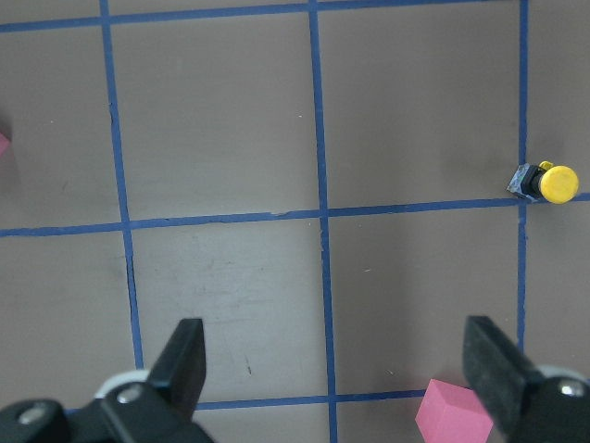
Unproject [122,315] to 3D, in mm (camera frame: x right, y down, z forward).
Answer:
(-214, 117, 541)

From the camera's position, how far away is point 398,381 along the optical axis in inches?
21.52

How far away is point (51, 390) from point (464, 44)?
0.659 m

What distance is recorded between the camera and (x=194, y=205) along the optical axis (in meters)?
0.523

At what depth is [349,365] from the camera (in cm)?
54.5

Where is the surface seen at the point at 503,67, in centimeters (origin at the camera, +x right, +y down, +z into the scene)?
(24.2, -17.9, 49.7)

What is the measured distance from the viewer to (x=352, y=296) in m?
0.534

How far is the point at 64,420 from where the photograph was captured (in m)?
0.096

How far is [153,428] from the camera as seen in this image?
8.3 cm

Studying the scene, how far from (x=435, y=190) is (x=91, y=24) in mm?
445

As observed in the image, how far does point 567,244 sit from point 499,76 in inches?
8.63

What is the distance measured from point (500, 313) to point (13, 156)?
2.037ft

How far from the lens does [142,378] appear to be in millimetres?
116

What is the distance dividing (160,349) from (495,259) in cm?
43.0

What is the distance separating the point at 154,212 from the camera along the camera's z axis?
52.5 centimetres

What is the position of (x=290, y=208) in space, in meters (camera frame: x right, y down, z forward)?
(-0.006, -0.016, 0.522)

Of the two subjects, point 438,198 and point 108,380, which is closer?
point 438,198

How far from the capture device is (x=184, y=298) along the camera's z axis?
0.538 meters

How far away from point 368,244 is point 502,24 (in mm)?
297

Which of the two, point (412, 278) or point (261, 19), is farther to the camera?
point (412, 278)
